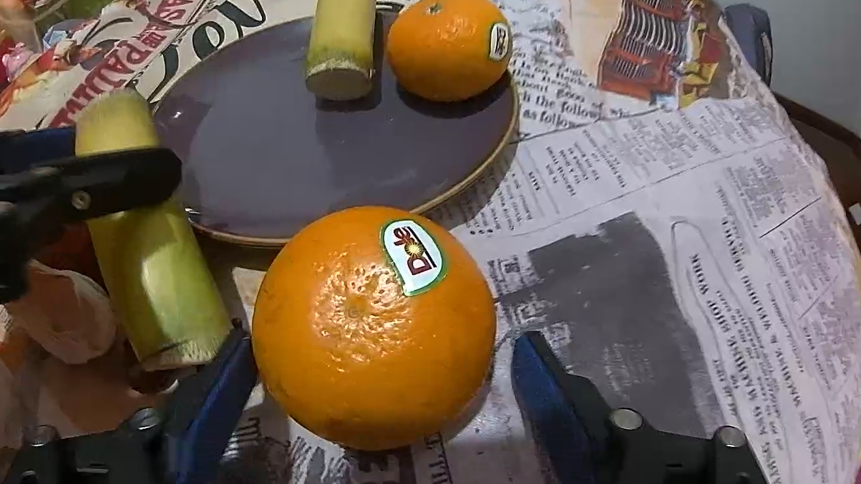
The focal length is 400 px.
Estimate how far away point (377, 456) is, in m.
0.11
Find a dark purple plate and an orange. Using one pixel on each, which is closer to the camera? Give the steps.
Dark purple plate: pixel (273, 158), depth ≈ 18.7 cm
Orange: pixel (375, 314), depth ≈ 8.7 cm
Compare the depths: 8.7 < 18.7
Closer to the camera: orange
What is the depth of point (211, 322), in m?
0.12
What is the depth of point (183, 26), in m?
0.33
